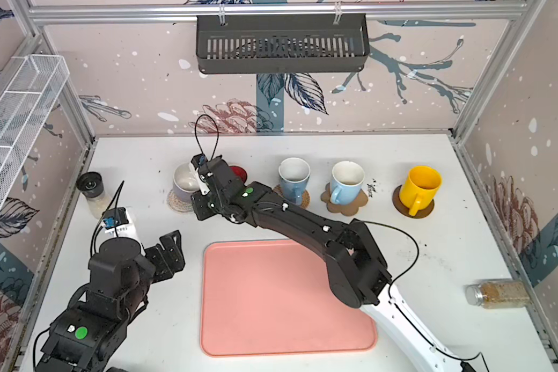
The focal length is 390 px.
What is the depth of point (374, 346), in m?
0.824
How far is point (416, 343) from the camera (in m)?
0.650
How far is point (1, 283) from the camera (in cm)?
86.9
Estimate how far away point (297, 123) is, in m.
1.248
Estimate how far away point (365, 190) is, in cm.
109.4
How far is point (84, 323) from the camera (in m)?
0.510
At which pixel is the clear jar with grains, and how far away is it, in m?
(489, 293), 0.855 m
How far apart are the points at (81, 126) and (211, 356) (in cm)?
79.3
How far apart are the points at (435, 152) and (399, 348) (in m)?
0.715
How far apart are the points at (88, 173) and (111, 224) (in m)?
0.402
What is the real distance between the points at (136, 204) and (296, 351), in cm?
56.6
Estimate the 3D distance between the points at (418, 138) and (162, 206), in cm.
80.8
